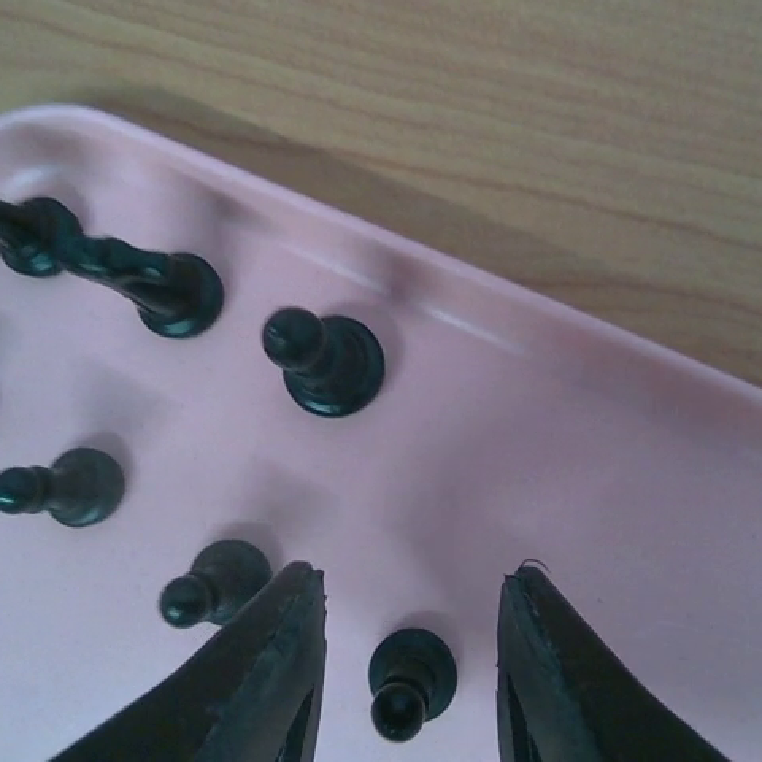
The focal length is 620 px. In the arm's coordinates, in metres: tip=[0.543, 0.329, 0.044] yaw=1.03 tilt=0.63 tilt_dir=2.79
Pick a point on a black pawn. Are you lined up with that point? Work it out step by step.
Black pawn: pixel (330, 357)
Where the gripper would land if it went straight down: (432, 581)
Gap right in the image ≈ -0.015 m
Gap up in the image ≈ 0.038 m
Image right, in the arm's axes = (cos(yaw), sin(yaw)) = (cos(1.03), sin(1.03)) = (0.515, 0.857)
Image up, in the arm's axes = (-sin(yaw), cos(yaw)) = (-0.857, 0.515)
Move = gap right × image right + gap up × image up = -0.015 × (0.515, 0.857) + 0.038 × (-0.857, 0.515) = (-0.040, 0.007) m
Goal = tip + move = (0.543, 0.329) + (-0.040, 0.007) = (0.503, 0.336) m
Length of the move = √((-0.040)² + 0.007²) = 0.041 m
Lined up (within 0.02 m)? 0.041 ≥ 0.02, so no
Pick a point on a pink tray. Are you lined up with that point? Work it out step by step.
Pink tray: pixel (729, 532)
Where the gripper would land if it went straight down: (432, 581)
Gap right in the image ≈ 0.052 m
Gap up in the image ≈ 0.009 m
Image right, in the arm's axes = (cos(yaw), sin(yaw)) = (cos(1.03), sin(1.03)) = (0.515, 0.857)
Image up, in the arm's axes = (-sin(yaw), cos(yaw)) = (-0.857, 0.515)
Move = gap right × image right + gap up × image up = 0.052 × (0.515, 0.857) + 0.009 × (-0.857, 0.515) = (0.019, 0.049) m
Goal = tip + move = (0.543, 0.329) + (0.019, 0.049) = (0.562, 0.378) m
Length of the move = √(0.019² + 0.049²) = 0.053 m
Lined up (within 0.02 m)? 0.053 ≥ 0.02, so no
